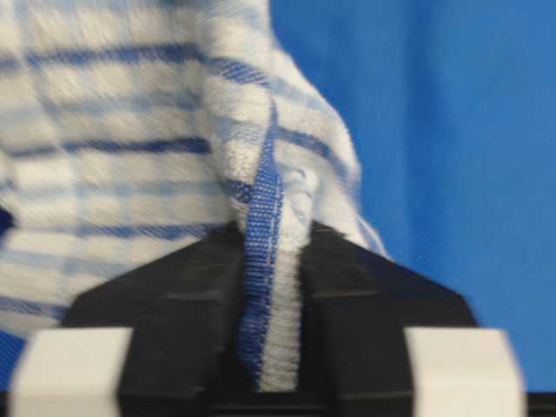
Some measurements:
> At which pixel can you see the towel, and how far away, in millimeters?
(156, 148), 175 mm
> Estimate the camera's range to point (503, 134).
Roughly 189 mm.
> camera to point (416, 61) distance pls
Roughly 192 mm.
